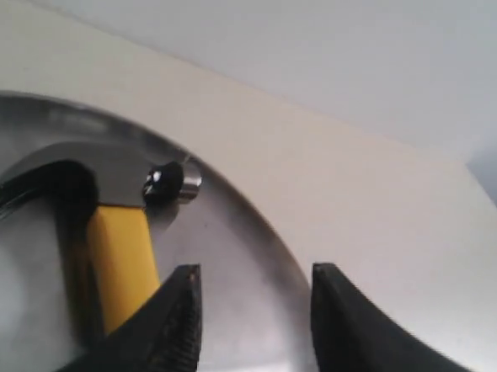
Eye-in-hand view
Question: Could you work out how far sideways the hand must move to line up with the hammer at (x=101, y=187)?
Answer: 71 millimetres left or so.

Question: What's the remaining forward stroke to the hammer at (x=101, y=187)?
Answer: Around 78 millimetres to go.

